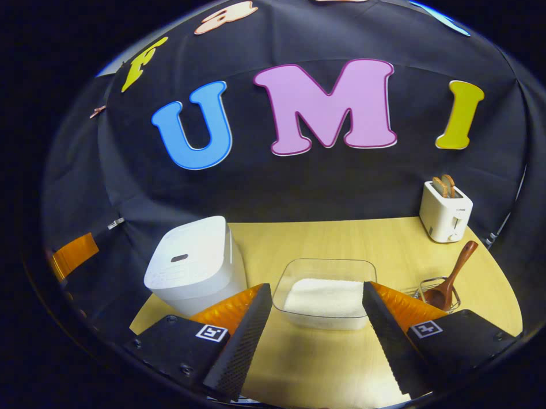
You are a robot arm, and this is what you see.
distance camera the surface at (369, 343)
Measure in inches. about 9.0 inches
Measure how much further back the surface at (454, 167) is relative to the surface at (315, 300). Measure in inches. about 2.3 inches
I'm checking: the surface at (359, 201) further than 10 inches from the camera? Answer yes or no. yes
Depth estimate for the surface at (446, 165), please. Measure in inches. about 16.6 inches
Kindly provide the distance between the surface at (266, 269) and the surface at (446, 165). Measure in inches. about 29.1 inches
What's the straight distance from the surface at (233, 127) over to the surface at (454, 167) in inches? about 30.1 inches
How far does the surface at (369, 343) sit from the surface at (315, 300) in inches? about 6.6 inches
